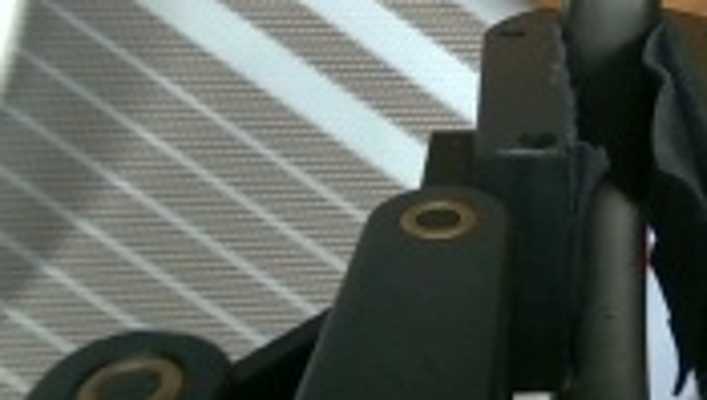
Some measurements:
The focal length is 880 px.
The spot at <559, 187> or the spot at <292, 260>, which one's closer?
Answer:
The spot at <559, 187>.
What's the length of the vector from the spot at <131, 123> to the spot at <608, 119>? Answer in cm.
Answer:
15.0 cm.
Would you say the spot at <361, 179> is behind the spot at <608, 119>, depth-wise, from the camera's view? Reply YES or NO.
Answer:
YES.
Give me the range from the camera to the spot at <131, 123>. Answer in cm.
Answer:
22.5 cm.
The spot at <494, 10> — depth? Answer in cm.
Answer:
22.0 cm.
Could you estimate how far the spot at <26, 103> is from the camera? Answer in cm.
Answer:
22.6 cm.
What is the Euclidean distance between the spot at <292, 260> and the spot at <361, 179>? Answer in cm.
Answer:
2.6 cm.
